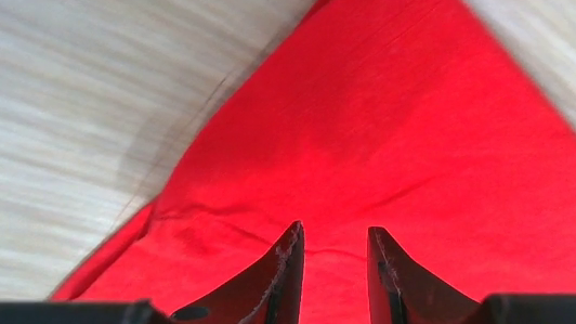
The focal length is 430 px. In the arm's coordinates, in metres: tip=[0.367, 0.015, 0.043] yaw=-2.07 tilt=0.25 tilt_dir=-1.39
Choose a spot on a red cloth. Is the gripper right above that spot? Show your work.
Red cloth: at (410, 112)
Going straight down, the gripper lands at: (323, 175)
Offset right in the picture: about 0.033 m
Offset up in the picture: about 0.027 m
Picture right, in the arm's axes = (cos(yaw), sin(yaw)) = (cos(-2.07), sin(-2.07)) = (-0.479, -0.878)
Picture up, in the arm's axes = (-sin(yaw), cos(yaw)) = (0.878, -0.479)
Move = offset right * picture right + offset up * picture up = 0.033 * (-0.479, -0.878) + 0.027 * (0.878, -0.479) = (0.008, -0.042) m
Target = tip + move = (0.367, 0.015) + (0.008, -0.042) = (0.375, -0.027) m
Length of the move = sqrt(0.008^2 + (-0.042)^2) = 0.043 m
Lined up (within 0.02 m)? 0.043 >= 0.02, so no
